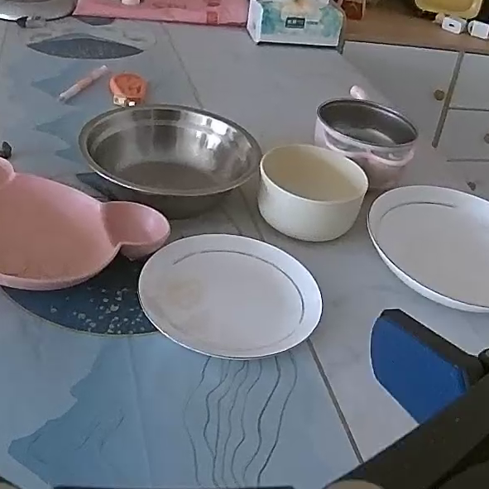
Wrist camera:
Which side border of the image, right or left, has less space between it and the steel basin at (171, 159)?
left
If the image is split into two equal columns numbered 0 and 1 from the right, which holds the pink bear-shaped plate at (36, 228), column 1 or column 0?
column 1
